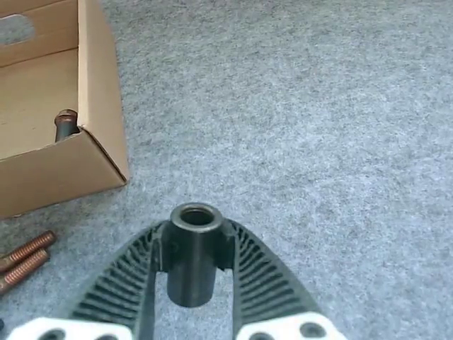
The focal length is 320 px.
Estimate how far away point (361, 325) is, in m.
0.172
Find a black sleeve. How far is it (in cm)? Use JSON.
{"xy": [192, 249], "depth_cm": 11.1}
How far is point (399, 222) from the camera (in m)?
0.200
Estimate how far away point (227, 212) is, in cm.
21.3
